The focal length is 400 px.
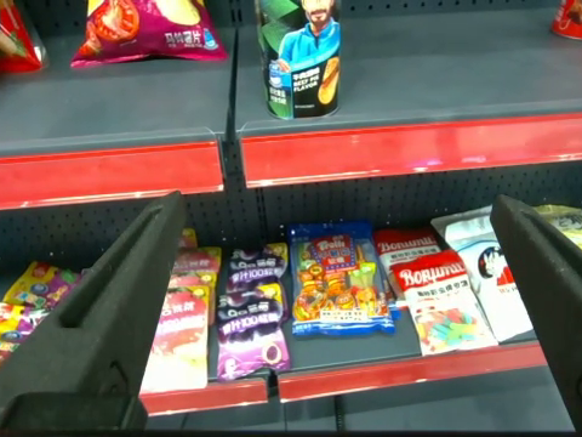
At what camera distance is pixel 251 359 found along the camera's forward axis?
598mm

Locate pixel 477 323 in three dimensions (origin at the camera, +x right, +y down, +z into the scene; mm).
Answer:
(304, 170, 620)

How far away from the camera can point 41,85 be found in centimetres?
42.4

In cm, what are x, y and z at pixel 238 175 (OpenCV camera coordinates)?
(-4.3, -3.6, 33.3)

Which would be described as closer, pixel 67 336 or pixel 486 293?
pixel 67 336

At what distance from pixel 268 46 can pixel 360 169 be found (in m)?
0.119

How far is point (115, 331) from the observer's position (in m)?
0.082

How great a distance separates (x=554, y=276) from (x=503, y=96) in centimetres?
30.6

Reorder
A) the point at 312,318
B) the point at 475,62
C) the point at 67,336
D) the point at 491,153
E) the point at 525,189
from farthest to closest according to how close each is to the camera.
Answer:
the point at 525,189 → the point at 312,318 → the point at 475,62 → the point at 491,153 → the point at 67,336

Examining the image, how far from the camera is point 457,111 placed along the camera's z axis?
0.320m

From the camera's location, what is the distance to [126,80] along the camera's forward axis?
42.2 cm

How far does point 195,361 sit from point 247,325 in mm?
94

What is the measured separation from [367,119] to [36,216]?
665 mm

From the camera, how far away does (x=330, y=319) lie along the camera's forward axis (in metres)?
0.620

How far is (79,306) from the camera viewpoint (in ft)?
0.277

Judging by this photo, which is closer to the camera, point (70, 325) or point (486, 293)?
point (70, 325)

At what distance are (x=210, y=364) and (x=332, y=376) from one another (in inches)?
7.44

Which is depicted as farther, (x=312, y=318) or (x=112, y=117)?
(x=312, y=318)

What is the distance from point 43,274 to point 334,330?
560 millimetres

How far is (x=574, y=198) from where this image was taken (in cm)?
82.4

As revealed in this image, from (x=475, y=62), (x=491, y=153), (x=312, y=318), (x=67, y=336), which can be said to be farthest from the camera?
(x=312, y=318)

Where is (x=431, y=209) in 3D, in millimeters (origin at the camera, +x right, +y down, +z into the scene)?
(292, -19, 799)

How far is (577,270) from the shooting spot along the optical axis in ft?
0.301
